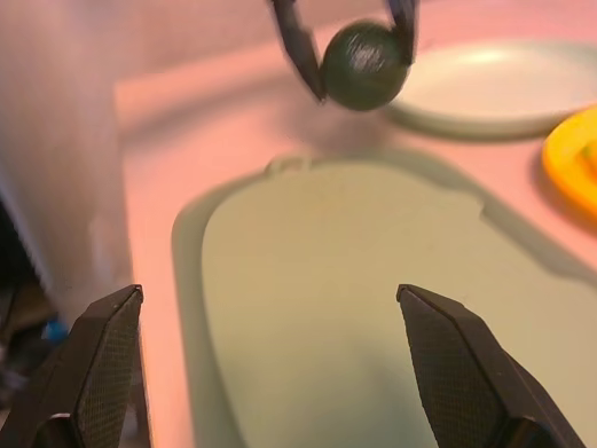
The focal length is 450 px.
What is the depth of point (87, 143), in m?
0.91
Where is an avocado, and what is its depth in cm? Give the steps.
Pixel: (364, 69)
Endpoints: (349, 26), (377, 107)
Size in pixels = √((377 - 349)² + (107 - 26)²) = 86 px
True size ≈ 5.6 cm
Distance = focal length · true size / size in pixels = 450 · 5.6 / 86 = 29.3 cm
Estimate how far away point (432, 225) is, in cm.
28.3
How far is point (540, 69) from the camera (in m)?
0.40
